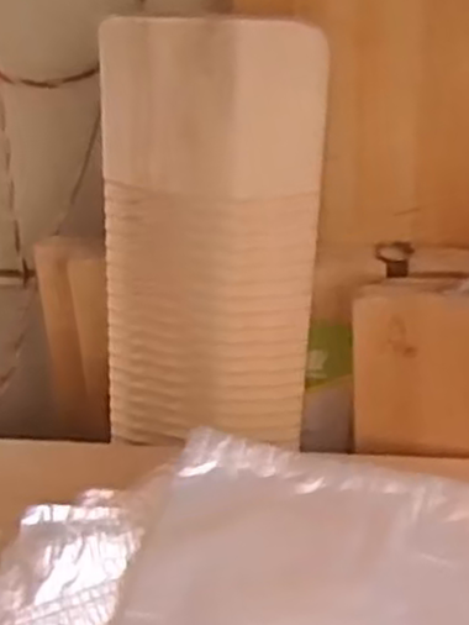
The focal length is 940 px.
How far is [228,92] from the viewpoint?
25.18 inches

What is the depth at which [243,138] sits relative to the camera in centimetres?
65.3

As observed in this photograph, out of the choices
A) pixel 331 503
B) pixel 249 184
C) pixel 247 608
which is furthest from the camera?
pixel 249 184

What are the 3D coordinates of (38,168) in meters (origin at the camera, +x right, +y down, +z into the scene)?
(-0.162, -0.119, 0.775)

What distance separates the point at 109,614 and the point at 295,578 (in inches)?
4.47

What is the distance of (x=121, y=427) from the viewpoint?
77.4 cm

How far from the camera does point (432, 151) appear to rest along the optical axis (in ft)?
2.349

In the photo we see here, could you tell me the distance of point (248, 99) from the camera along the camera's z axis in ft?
2.101

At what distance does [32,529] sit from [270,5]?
1.276 feet

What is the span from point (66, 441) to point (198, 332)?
0.741 feet

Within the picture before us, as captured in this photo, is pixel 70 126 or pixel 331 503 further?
pixel 70 126

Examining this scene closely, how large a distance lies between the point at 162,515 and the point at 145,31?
1.047 feet

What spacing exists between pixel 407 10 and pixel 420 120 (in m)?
0.082

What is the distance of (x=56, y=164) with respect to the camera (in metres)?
0.780

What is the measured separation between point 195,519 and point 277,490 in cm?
5.7

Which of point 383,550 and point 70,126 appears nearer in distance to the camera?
point 383,550

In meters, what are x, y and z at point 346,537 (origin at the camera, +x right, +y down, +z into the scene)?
(0.069, 0.140, 0.586)

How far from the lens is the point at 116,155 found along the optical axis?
0.670 meters

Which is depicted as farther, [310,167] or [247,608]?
[310,167]

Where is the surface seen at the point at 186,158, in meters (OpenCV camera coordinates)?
(-0.034, -0.108, 0.662)

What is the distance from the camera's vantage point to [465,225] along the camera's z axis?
0.742m

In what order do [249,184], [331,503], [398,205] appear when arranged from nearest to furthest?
[331,503]
[249,184]
[398,205]

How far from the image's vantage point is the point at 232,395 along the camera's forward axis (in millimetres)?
758
